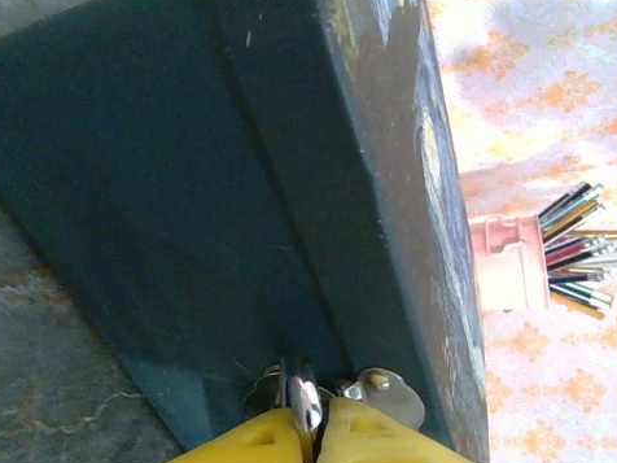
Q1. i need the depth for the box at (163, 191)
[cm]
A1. Estimated at 8.9 cm.

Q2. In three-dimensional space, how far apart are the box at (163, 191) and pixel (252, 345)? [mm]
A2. The distance is about 38 mm.

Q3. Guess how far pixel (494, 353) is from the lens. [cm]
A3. Its depth is about 77.0 cm.

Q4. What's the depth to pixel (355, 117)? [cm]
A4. Roughly 7.4 cm.

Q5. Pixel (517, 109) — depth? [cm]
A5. It's about 52.9 cm away.

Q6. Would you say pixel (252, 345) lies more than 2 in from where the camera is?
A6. yes

